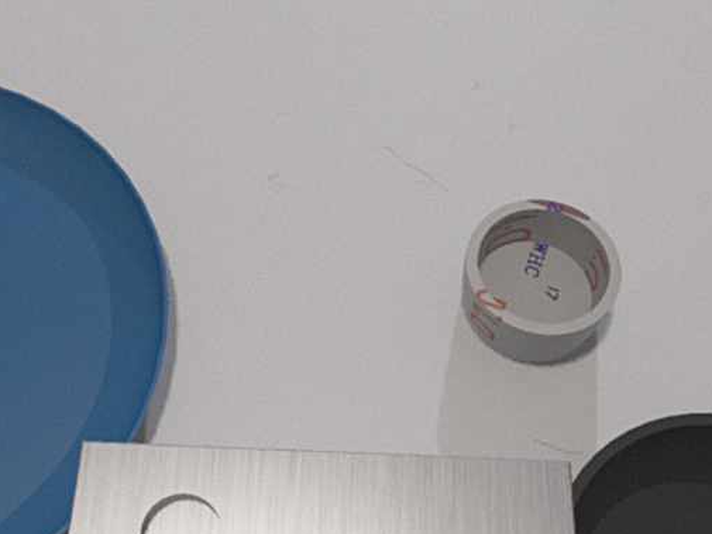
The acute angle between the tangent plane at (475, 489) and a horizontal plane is 0°.
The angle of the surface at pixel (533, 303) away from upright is 90°.
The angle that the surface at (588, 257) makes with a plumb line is 5°.
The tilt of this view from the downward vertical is 30°.
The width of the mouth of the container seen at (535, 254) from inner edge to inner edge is 38 mm.
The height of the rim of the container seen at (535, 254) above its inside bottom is 16 mm.
